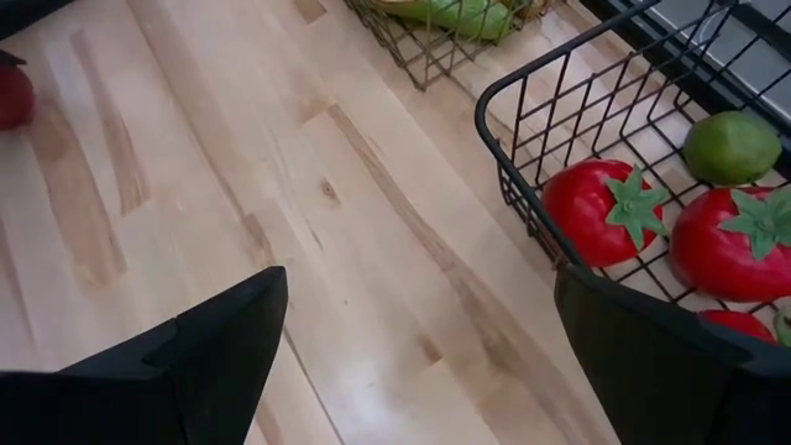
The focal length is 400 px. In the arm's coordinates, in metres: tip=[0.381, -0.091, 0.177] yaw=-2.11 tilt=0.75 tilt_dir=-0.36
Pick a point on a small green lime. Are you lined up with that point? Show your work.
Small green lime: at (732, 146)
Spot straight below the gripper: (451, 343)
Error right in the image ~ 0.185 m
Error up in the image ~ 0.114 m
Image right, in the arm's axes = (cos(yaw), sin(yaw)) = (cos(-2.11), sin(-2.11)) = (-0.513, -0.858)
Image up, in the arm's axes = (-sin(yaw), cos(yaw)) = (0.858, -0.513)
Move = error right * image right + error up * image up = 0.185 * (-0.513, -0.858) + 0.114 * (0.858, -0.513) = (0.003, -0.217) m
New position = tip + move = (0.381, -0.091) + (0.003, -0.217) = (0.384, -0.308) m
Length of the move = sqrt(0.003**2 + (-0.217)**2) = 0.217 m
Lined up (within 0.02 m)? 0.217 >= 0.02, so no
